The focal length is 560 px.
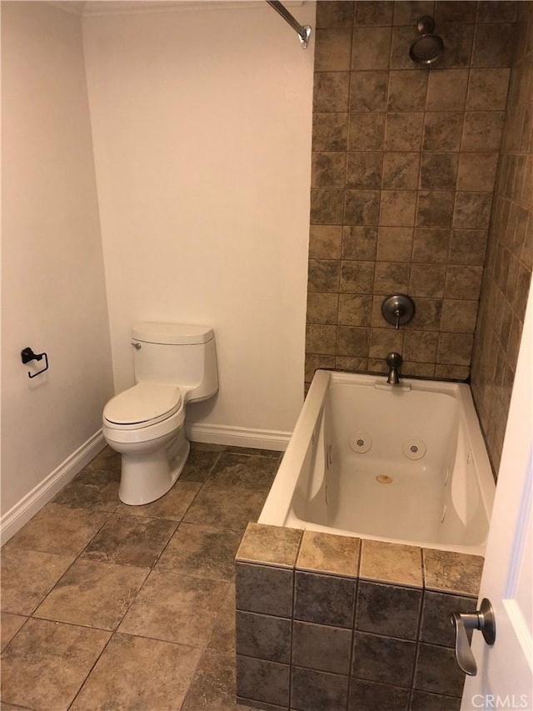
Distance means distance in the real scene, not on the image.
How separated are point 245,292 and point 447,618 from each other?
6.08ft

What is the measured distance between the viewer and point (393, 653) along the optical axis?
1.52 m

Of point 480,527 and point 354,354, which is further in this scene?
point 354,354

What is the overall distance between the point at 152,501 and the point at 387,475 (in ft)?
3.71

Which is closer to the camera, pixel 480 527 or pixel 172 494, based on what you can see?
pixel 480 527

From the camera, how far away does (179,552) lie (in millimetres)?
2363

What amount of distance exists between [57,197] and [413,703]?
239 centimetres

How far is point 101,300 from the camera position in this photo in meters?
3.02

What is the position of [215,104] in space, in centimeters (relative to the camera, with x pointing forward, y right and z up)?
(264, -24, 117)

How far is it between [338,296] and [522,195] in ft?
3.32

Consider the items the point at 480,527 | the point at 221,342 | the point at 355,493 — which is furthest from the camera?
the point at 221,342

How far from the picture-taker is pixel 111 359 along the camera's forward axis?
3.18 metres

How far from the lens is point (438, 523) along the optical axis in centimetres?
235

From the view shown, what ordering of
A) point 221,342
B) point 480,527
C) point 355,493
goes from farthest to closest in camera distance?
1. point 221,342
2. point 355,493
3. point 480,527

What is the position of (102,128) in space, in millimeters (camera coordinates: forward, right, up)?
(2789, -808, 1118)

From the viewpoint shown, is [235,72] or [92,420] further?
[92,420]

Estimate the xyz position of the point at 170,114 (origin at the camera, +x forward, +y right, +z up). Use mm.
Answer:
(2701, -460, 1151)

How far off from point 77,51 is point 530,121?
202cm

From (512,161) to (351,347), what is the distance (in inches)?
43.4

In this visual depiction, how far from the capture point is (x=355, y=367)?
111 inches

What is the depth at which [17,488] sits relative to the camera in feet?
8.04

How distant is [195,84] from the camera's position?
263cm

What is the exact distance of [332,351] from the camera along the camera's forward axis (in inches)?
111
